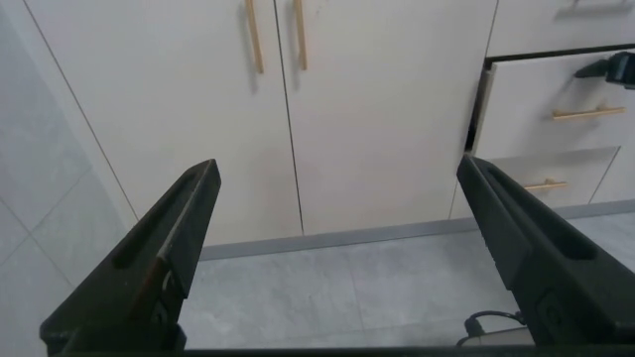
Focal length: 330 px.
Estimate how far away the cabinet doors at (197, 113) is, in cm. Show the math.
True size: about 39.5 cm
Endpoints: (90, 127), (285, 103)
Apparent size = sqrt((285 - 90)^2 + (127 - 103)^2) = 196 px
Distance = focal length * true size / apparent size = 330 * 39.5 / 196 = 66.5 cm
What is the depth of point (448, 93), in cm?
70.3
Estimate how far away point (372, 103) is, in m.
0.698
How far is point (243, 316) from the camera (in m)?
0.854
